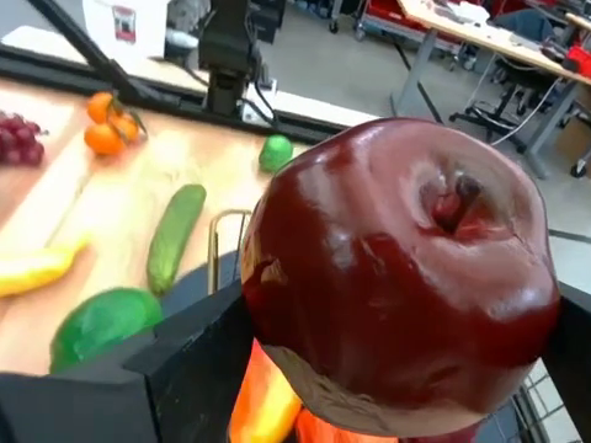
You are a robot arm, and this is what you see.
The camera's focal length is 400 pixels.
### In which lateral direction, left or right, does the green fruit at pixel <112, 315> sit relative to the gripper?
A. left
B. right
A

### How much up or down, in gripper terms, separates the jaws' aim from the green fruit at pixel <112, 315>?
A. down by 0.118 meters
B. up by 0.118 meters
A

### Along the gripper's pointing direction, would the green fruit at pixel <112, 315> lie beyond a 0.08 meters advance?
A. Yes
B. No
A

